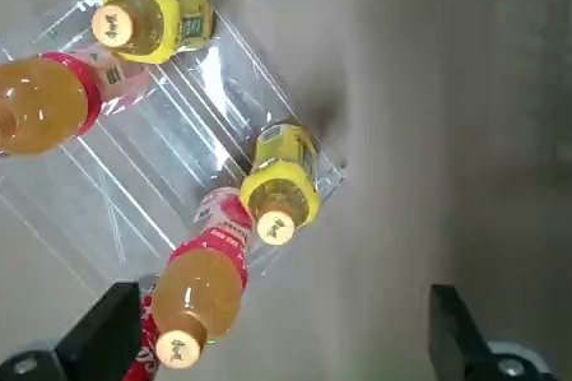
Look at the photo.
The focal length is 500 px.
In the left-right direction, how far is the yellow bottle at [279, 194] from the fingers?
Answer:
Maybe 0.024 m to the left.
The yellow bottle at [279, 194] — how far ahead of the fingertips along the approach axis?
Answer:
0.243 m in the pointing direction.
